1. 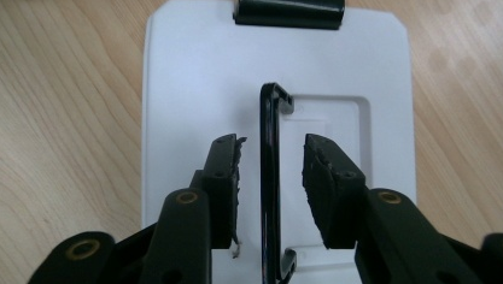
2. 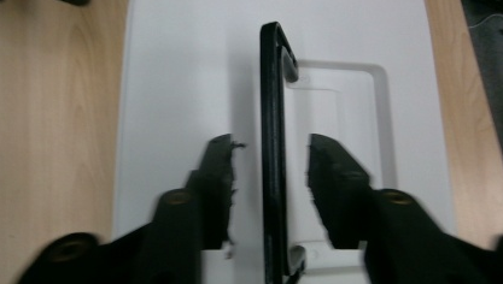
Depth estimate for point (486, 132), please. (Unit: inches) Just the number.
12.6
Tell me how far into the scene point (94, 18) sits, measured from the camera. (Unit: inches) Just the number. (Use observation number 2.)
11.0
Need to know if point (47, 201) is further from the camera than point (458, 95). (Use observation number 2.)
No.
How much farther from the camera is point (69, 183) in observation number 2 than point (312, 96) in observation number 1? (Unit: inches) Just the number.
3.2
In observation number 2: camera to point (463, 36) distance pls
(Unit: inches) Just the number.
13.3
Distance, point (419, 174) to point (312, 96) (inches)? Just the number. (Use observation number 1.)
4.4
